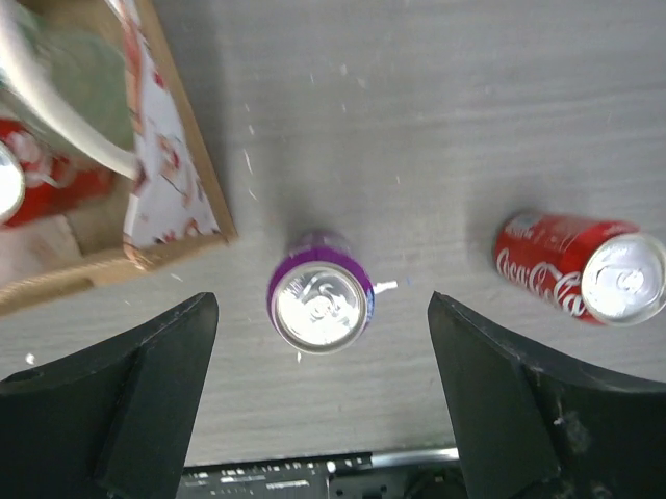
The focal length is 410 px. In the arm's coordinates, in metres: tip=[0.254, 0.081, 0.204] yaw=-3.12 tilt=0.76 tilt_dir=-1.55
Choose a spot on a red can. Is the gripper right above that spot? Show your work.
Red can: at (47, 184)
Spot straight below the gripper: (323, 270)
Offset right in the picture ≈ -0.162 m
Offset up in the picture ≈ 0.049 m
Picture right, in the arm's axes = (cos(yaw), sin(yaw)) = (cos(-3.12), sin(-3.12)) = (-1.000, -0.022)
Picture up, in the arm's axes = (-sin(yaw), cos(yaw)) = (0.022, -1.000)
Move = offset right × picture right + offset up × picture up = -0.162 × (-1.000, -0.022) + 0.049 × (0.022, -1.000) = (0.163, -0.045) m
Target = tip + move = (0.254, 0.081) + (0.163, -0.045) = (0.417, 0.036) m
Distance to move = √(0.163² + (-0.045)²) = 0.169 m
Lined up (within 0.02 m)? 0.169 ≥ 0.02, so no
